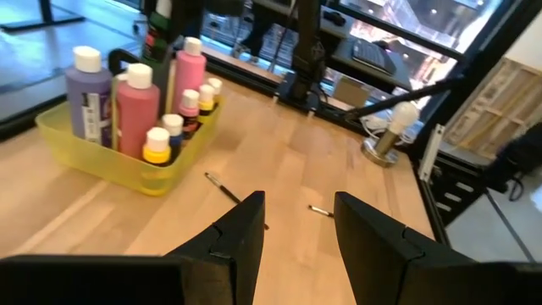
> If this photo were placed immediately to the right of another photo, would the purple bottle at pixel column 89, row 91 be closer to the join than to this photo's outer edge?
Yes
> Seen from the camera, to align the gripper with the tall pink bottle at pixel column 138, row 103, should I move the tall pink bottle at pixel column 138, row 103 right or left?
Right
